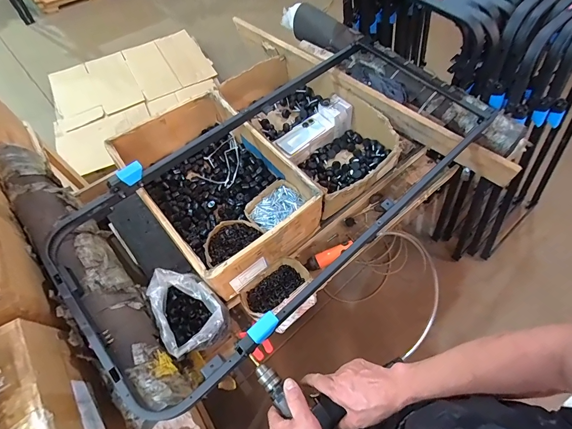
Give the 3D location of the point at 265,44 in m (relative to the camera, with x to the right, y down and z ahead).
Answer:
(-0.067, -0.609, 1.164)

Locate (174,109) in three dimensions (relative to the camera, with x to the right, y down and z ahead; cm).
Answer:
(-32.2, -30.8, 98.0)

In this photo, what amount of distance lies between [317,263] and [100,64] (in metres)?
2.249

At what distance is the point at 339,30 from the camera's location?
3.764ft

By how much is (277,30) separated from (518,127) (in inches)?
37.57

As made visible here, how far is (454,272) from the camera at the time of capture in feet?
4.635

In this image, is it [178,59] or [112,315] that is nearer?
[112,315]

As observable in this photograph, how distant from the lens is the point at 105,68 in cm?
227.7

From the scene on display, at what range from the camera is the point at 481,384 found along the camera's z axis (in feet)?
1.360

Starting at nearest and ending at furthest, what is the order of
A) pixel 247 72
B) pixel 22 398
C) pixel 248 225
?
pixel 22 398, pixel 248 225, pixel 247 72

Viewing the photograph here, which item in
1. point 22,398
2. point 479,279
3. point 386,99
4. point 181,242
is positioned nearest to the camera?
point 22,398

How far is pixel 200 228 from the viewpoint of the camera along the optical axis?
3.073ft

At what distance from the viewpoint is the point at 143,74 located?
2.240m

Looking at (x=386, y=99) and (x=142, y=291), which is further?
(x=386, y=99)

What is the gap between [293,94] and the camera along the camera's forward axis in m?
1.188

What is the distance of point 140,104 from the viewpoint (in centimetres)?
206.1

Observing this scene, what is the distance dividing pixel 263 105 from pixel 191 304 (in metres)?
0.553

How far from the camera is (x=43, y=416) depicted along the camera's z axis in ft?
1.739

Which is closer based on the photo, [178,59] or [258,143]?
[258,143]

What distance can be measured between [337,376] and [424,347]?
0.955 metres

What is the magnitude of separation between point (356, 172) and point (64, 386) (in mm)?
837

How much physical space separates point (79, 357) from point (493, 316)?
55.86 inches

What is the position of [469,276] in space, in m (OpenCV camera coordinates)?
(0.827, 0.280, 1.374)
